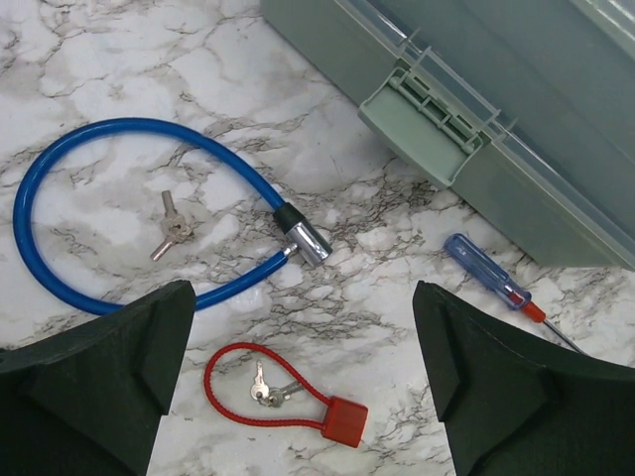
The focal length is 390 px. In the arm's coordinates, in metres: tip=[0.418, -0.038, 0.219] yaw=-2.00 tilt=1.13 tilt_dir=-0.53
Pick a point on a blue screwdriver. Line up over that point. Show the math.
Blue screwdriver: pixel (468, 255)
Where the gripper would land: (266, 319)
Offset right in the image ≈ 0.189 m
Offset up in the image ≈ 0.060 m
Image right, in the arm's axes = (cos(yaw), sin(yaw)) = (cos(-2.00), sin(-2.00)) = (-0.416, -0.909)
Image up, in the arm's axes = (-sin(yaw), cos(yaw)) = (0.909, -0.416)
Move = offset right × image right + offset up × image up = 0.189 × (-0.416, -0.909) + 0.060 × (0.909, -0.416) = (-0.024, -0.197) m
Goal = tip + move = (0.418, -0.038) + (-0.024, -0.197) = (0.394, -0.235) m
Distance to move = √((-0.024)² + (-0.197)²) = 0.198 m
Lined up before moving (within 0.02 m)? 0.198 ≥ 0.02, so no
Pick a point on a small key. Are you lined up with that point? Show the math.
Small key: pixel (279, 396)
Where the gripper would land: (266, 319)
Offset right in the image ≈ 0.012 m
Offset up in the image ≈ -0.064 m
Image right, in the arm's axes = (cos(yaw), sin(yaw)) = (cos(-2.00), sin(-2.00)) = (-0.416, -0.909)
Image up, in the arm's axes = (-sin(yaw), cos(yaw)) = (0.909, -0.416)
Move = offset right × image right + offset up × image up = 0.012 × (-0.416, -0.909) + (-0.064) × (0.909, -0.416) = (-0.063, 0.016) m
Goal = tip + move = (0.418, -0.038) + (-0.063, 0.016) = (0.355, -0.022) m
Distance to move = √((-0.063)² + 0.016²) = 0.065 m
Lined up (within 0.02 m)? 0.065 ≥ 0.02, so no
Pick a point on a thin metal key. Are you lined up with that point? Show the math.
Thin metal key: pixel (177, 232)
Where the gripper would land: (266, 319)
Offset right in the image ≈ -0.081 m
Offset up in the image ≈ 0.073 m
Image right, in the arm's axes = (cos(yaw), sin(yaw)) = (cos(-2.00), sin(-2.00)) = (-0.416, -0.909)
Image up, in the arm's axes = (-sin(yaw), cos(yaw)) = (0.909, -0.416)
Move = offset right × image right + offset up × image up = -0.081 × (-0.416, -0.909) + 0.073 × (0.909, -0.416) = (0.100, 0.043) m
Goal = tip + move = (0.418, -0.038) + (0.100, 0.043) = (0.518, 0.005) m
Distance to move = √(0.100² + 0.043²) = 0.109 m
Lined up (within 0.02 m)? 0.109 ≥ 0.02, so no
